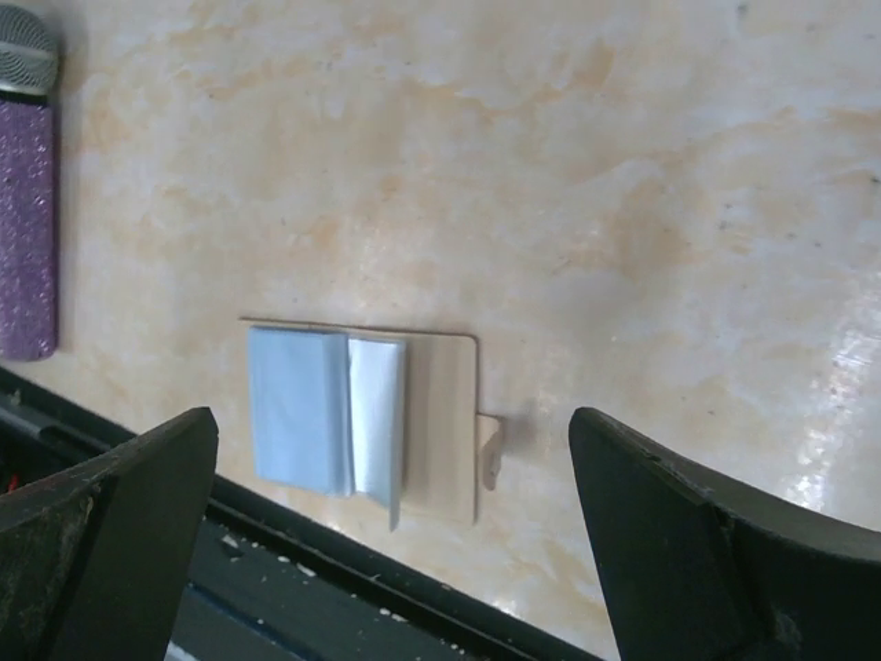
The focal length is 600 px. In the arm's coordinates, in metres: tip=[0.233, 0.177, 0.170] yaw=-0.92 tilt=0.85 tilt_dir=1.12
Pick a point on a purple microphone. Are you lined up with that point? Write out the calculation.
Purple microphone: at (11, 40)
Where the gripper would land if lowered straight down: (544, 339)
Offset right in the picture ≈ -0.327 m
Offset up in the picture ≈ 0.172 m
Picture right, in the arm's axes = (cos(yaw), sin(yaw)) = (cos(-0.92), sin(-0.92)) = (0.606, -0.796)
Picture up, in the arm's axes = (-sin(yaw), cos(yaw)) = (0.796, 0.606)
Move = offset right * picture right + offset up * picture up = -0.327 * (0.606, -0.796) + 0.172 * (0.796, 0.606) = (-0.061, 0.365) m
Target = tip + move = (0.233, 0.177) + (-0.061, 0.365) = (0.172, 0.542) m
Distance to move = sqrt((-0.061)^2 + 0.365^2) = 0.370 m
Lined up (within 0.02 m)? 0.370 >= 0.02, so no
